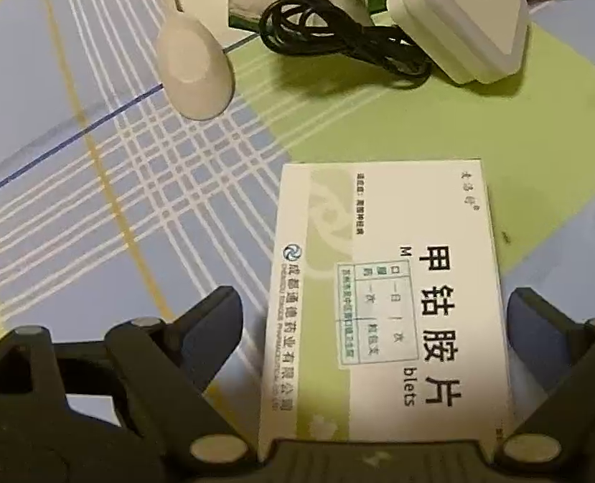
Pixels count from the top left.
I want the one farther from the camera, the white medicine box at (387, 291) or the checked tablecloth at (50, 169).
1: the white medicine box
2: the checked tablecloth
2

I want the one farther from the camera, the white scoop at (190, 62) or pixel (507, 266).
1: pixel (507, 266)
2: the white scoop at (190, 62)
2

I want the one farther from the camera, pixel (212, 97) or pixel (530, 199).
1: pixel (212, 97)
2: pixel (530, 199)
1

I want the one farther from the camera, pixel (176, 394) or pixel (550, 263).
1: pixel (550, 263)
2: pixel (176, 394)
1

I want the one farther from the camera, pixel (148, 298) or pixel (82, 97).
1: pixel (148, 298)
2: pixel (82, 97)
2

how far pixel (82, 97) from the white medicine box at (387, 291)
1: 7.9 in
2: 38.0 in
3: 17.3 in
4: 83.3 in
1

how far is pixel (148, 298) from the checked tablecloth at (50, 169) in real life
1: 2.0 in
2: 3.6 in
2

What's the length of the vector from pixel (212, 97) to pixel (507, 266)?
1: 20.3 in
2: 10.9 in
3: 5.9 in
3

